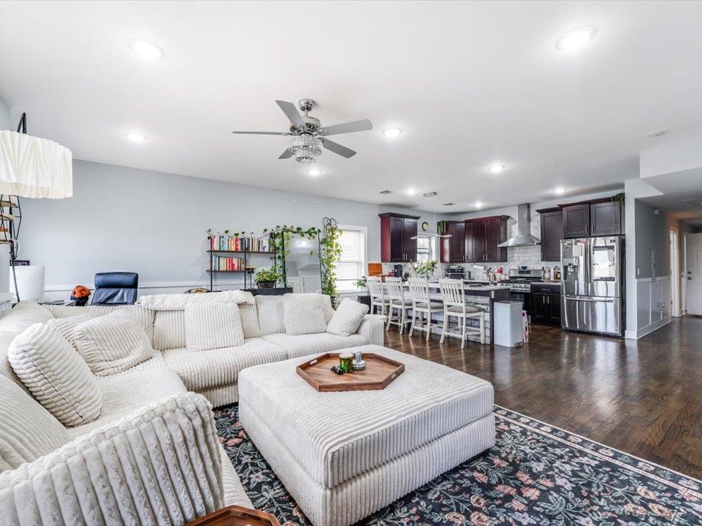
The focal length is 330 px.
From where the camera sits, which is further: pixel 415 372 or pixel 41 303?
pixel 41 303

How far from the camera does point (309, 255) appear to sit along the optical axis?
6380mm

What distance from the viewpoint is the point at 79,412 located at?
1570mm

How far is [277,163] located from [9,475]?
4375 millimetres

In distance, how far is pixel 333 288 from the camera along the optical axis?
622cm

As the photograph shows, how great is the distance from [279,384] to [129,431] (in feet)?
4.67

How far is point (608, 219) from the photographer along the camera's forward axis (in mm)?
5678

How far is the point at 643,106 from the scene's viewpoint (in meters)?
2.94

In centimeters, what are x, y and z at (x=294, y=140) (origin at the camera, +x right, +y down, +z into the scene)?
(-49, -106, 289)

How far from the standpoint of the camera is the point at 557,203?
6994 millimetres

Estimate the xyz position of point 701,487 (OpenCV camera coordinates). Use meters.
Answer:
(1.88, 1.21, 1.79)

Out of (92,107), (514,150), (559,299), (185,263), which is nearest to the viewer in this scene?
(92,107)

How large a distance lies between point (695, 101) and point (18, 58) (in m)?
5.25

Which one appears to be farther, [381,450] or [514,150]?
[514,150]

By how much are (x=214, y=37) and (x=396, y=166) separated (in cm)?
305

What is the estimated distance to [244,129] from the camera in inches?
136

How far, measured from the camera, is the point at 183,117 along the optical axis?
10.4 feet

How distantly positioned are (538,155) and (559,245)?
2996mm

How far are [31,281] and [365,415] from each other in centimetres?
322

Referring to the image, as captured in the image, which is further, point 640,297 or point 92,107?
point 640,297

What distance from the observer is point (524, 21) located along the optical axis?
1.94 metres

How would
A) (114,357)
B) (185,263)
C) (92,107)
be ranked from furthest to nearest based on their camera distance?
1. (185,263)
2. (92,107)
3. (114,357)

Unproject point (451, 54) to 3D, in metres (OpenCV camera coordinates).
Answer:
(0.68, -1.41, 2.24)
